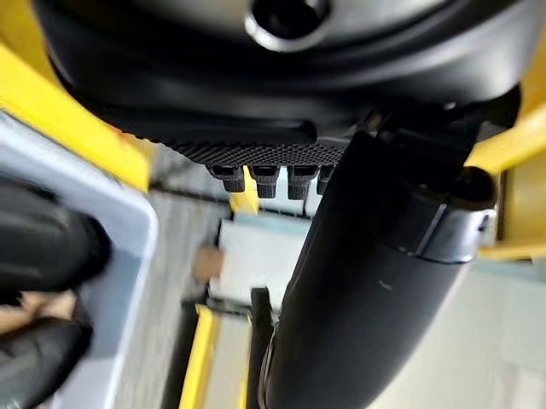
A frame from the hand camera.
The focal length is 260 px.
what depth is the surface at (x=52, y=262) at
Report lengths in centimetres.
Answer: 34.8
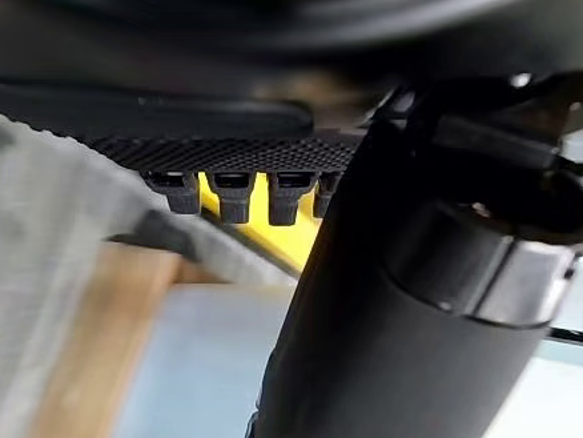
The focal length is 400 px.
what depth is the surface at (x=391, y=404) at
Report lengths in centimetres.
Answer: 6.1
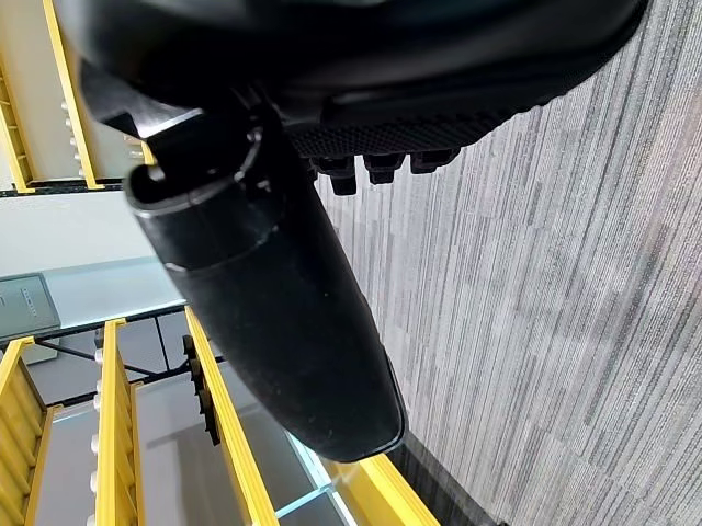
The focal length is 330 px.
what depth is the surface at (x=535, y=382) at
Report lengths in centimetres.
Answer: 71.9
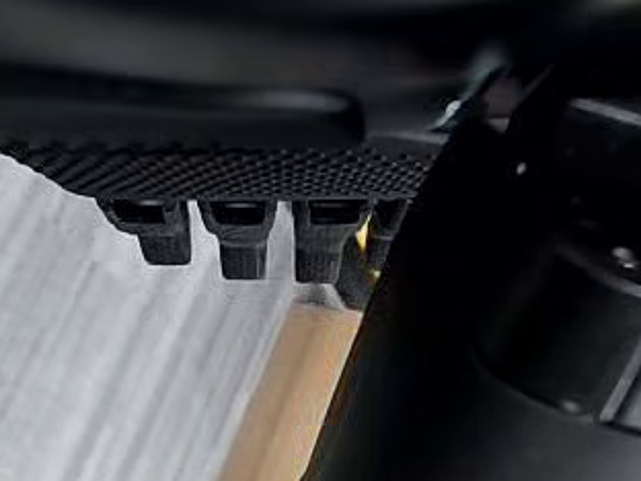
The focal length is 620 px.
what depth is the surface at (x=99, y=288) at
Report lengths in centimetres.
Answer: 87.7
